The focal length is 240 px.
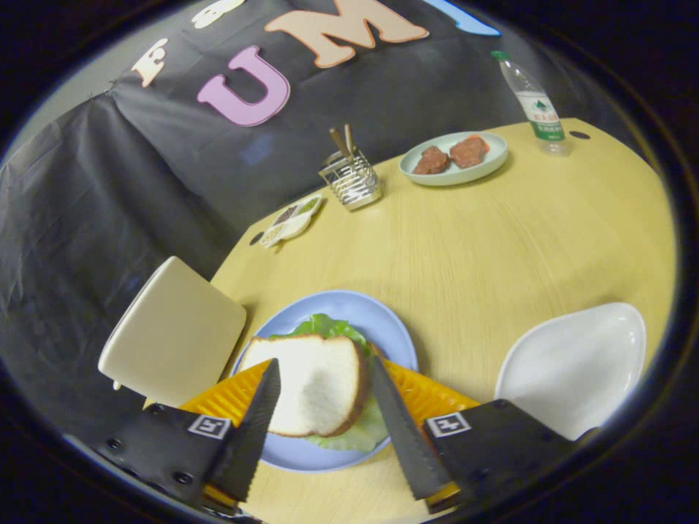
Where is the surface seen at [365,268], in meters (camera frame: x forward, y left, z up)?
(0.306, -0.021, -0.010)

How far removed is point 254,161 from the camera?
2.370 feet

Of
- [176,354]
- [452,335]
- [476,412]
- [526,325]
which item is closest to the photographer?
[476,412]

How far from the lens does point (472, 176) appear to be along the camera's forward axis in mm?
303

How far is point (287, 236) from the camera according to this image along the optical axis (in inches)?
20.11

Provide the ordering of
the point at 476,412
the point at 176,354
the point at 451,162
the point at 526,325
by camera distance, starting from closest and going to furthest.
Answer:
the point at 476,412, the point at 526,325, the point at 176,354, the point at 451,162

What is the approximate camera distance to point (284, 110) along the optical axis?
0.589m

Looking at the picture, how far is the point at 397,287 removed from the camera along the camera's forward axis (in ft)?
0.831

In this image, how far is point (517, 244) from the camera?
203mm

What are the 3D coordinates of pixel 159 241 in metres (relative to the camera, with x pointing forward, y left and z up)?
(0.673, 0.692, 0.097)

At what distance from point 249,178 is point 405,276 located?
757 millimetres

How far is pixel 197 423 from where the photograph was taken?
52mm

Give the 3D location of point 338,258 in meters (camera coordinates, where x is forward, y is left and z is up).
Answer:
(0.358, 0.016, 0.006)

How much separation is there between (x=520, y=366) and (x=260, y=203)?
917mm

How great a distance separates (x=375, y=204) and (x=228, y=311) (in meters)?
0.330

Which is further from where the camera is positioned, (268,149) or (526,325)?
(268,149)

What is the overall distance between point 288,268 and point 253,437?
1.216 feet

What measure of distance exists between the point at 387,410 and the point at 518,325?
5.14 inches

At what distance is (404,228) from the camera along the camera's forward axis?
32.6cm

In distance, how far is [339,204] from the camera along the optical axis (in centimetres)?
51.5

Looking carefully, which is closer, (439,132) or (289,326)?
(289,326)

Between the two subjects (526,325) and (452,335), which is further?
(452,335)

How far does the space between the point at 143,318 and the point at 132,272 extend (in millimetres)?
609
